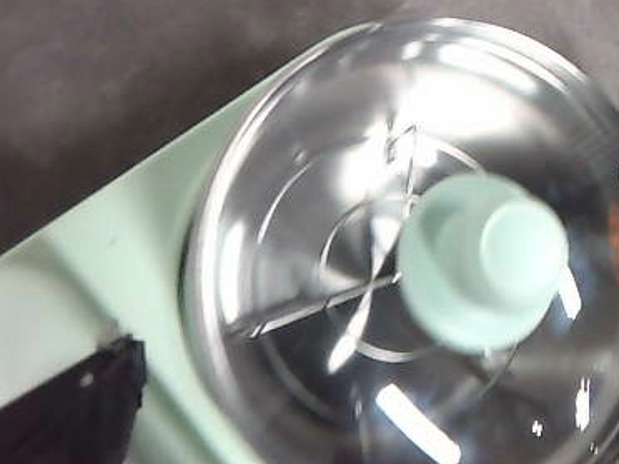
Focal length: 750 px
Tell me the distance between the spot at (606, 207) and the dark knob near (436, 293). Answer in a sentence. This photo doesn't show any dark knob.
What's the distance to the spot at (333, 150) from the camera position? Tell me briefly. 25.5 cm, roughly.
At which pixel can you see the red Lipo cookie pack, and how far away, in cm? There isn't a red Lipo cookie pack in this view.
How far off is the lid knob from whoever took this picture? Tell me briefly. Somewhere near 18.6 cm.
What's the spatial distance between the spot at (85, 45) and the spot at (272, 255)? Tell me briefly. Close to 16.8 cm.
